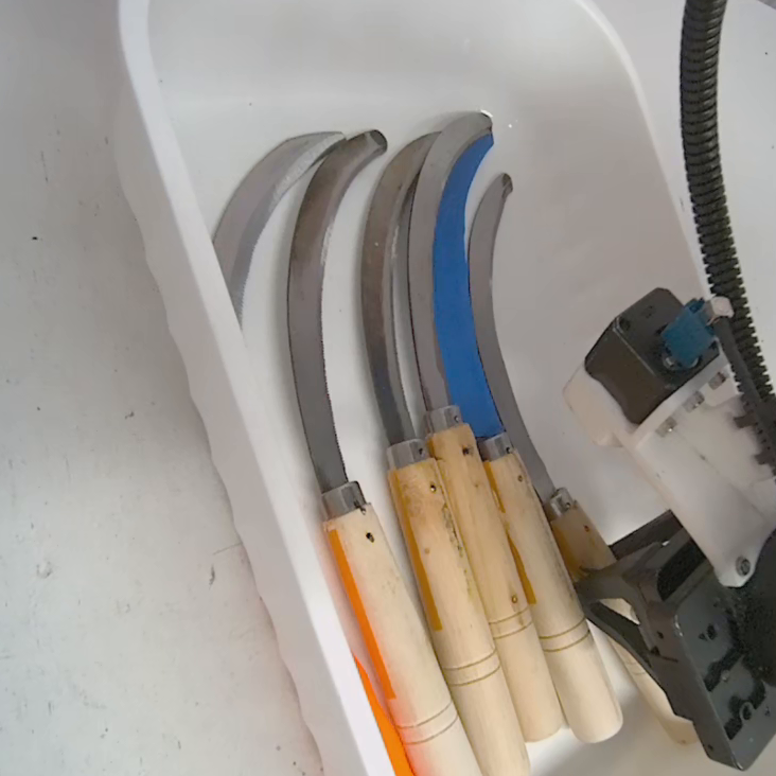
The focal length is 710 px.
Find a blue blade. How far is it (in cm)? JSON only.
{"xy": [448, 250], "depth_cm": 33.9}
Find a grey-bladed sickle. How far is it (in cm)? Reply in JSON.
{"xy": [285, 166], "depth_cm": 30.4}
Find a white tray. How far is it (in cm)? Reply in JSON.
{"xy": [293, 24], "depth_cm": 28.4}
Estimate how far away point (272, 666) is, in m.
0.261
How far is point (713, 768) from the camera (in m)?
0.316
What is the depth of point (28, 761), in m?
0.212
